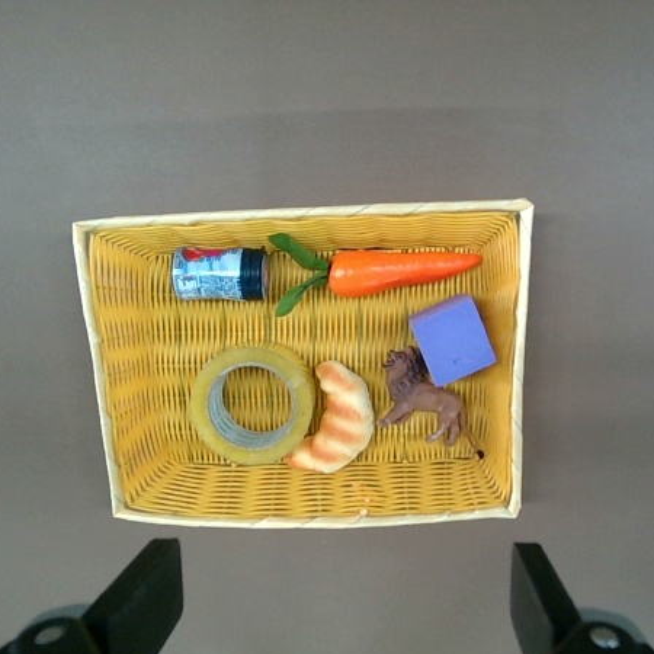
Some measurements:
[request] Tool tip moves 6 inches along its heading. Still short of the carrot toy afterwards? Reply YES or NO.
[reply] YES
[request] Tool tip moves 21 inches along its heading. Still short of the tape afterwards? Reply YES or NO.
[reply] NO
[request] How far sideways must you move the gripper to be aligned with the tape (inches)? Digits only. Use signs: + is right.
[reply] -4.7
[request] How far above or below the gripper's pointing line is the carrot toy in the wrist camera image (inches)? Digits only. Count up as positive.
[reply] +3.5
